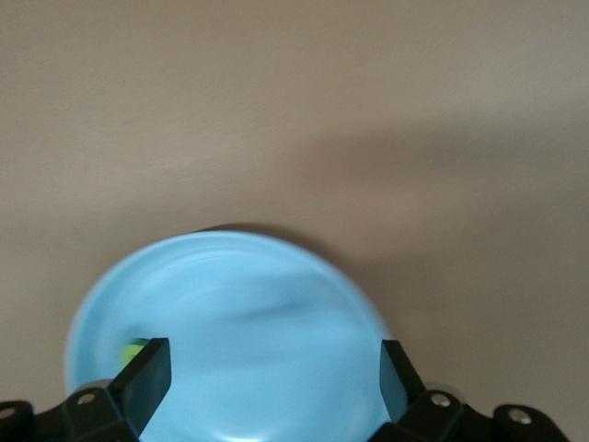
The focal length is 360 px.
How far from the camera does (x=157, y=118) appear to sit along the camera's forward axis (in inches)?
8.49

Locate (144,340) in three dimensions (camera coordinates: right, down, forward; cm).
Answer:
(-10.1, 7.6, 23.5)

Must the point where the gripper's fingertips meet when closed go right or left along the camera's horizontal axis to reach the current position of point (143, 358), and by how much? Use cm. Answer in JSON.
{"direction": "left", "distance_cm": 4.6}

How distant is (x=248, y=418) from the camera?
0.796 feet

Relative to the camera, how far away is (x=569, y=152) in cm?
20.5

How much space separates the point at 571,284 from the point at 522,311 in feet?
0.11

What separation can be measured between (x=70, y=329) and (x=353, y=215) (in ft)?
0.68

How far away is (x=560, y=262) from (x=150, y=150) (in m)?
0.26

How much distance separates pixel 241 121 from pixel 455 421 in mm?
181

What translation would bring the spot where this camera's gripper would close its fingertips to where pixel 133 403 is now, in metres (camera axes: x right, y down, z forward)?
(-0.044, -0.003, -0.046)

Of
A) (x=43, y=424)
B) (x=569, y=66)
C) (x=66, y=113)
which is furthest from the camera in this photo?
(x=66, y=113)

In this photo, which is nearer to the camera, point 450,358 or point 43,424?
point 43,424

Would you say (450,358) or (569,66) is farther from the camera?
(450,358)

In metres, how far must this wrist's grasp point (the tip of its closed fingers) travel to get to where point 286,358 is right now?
0.07

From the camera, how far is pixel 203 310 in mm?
230

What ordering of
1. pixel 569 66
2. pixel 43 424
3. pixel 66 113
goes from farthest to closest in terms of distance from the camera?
pixel 66 113
pixel 569 66
pixel 43 424

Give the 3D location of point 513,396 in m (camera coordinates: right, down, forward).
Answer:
(0.143, 0.114, 0.234)

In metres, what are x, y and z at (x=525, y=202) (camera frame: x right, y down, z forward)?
(0.136, -0.014, 0.212)

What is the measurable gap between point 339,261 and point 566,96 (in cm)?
16.0

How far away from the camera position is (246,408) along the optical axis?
242mm

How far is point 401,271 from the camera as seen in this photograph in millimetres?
223

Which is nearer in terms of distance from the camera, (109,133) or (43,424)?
(43,424)

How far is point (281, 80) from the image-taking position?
0.682 feet

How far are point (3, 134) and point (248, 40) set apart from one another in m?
0.17

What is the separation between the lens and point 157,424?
0.802ft

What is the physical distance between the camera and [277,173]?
8.54 inches

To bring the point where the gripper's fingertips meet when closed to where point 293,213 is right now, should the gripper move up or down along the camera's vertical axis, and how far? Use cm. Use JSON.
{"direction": "up", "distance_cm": 7.0}
